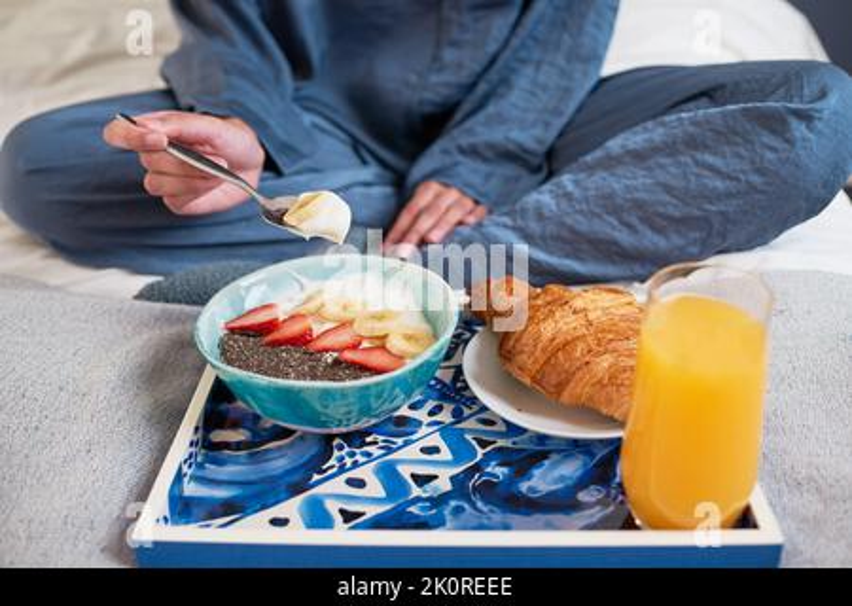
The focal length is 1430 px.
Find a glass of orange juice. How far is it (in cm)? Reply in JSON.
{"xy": [697, 398], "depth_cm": 73.0}
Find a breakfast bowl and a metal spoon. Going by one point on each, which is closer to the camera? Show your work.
Breakfast bowl: pixel (330, 392), depth ≈ 81.3 cm
Metal spoon: pixel (230, 177), depth ≈ 91.7 cm
Depths: 81.3 < 91.7
Answer: breakfast bowl
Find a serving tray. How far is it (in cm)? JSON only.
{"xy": [409, 493], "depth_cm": 81.3}
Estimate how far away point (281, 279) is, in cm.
93.3
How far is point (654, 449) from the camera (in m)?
0.75
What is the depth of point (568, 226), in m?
1.07
